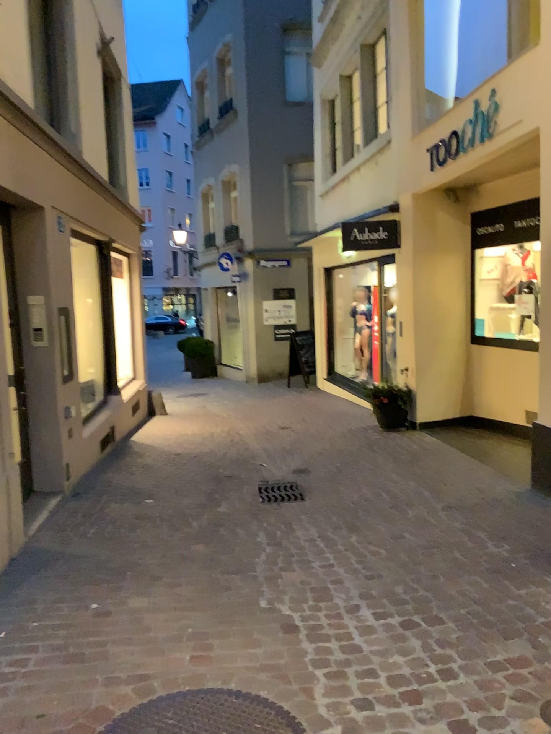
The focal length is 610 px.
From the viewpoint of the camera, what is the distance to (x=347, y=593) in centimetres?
309

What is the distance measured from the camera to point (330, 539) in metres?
3.88

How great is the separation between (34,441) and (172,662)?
7.12 feet

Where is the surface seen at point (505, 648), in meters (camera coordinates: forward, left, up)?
(2.51, -0.95, -1.19)

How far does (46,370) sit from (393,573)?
2.62 m

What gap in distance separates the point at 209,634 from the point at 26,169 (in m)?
3.43

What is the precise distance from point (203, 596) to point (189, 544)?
74 cm

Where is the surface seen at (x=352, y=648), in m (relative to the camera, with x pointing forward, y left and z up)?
(2.56, -0.33, -1.22)

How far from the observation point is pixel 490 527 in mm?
3873

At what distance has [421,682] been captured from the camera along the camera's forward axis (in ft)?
7.53

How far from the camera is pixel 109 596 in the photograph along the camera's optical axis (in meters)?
3.09

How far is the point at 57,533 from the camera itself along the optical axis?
4004mm

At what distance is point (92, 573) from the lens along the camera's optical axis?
3377 mm

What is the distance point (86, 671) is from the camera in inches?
95.3

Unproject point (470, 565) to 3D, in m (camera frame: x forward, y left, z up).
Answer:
(3.36, -1.08, -1.14)

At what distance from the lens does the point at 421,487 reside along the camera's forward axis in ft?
15.5
